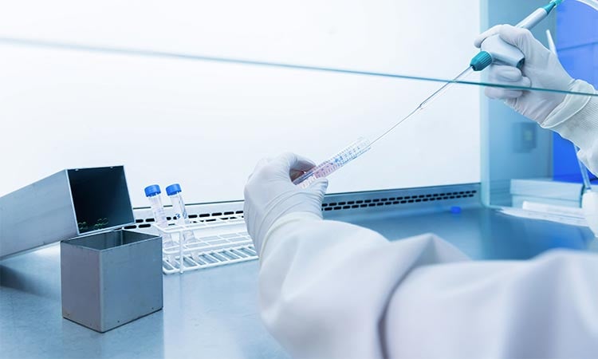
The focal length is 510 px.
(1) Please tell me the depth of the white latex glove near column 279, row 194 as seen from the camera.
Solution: 50.8 centimetres.
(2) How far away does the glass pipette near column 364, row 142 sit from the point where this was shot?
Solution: 63.8 centimetres.
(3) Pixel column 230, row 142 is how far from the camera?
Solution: 90.1 centimetres.
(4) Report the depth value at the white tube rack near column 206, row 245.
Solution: 74.8 centimetres.
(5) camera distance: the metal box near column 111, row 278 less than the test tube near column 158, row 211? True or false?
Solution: True.
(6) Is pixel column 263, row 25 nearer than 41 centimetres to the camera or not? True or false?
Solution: False.
